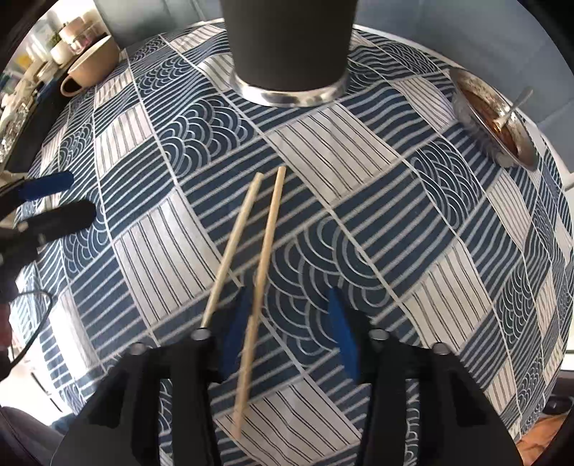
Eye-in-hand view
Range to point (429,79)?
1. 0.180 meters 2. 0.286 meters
1
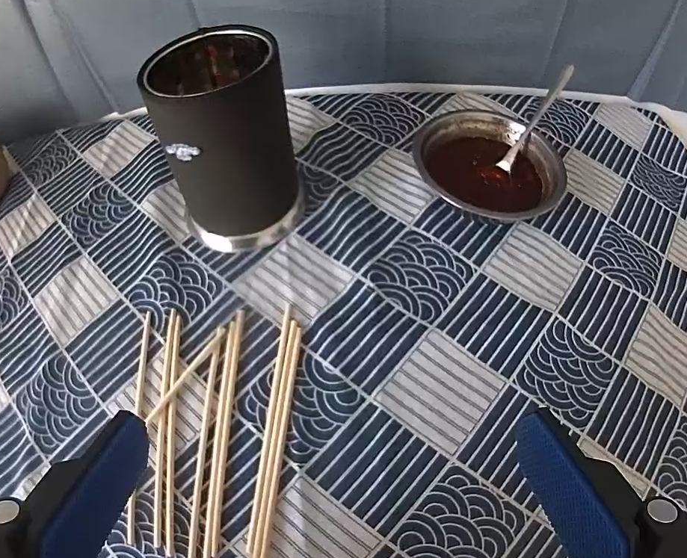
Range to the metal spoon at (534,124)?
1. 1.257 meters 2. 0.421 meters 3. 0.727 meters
2
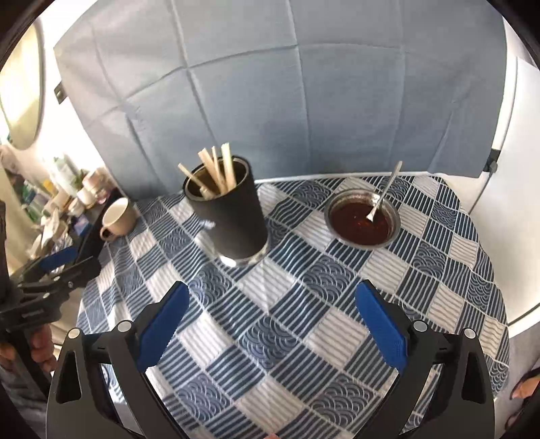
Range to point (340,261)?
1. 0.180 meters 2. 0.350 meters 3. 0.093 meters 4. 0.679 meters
2
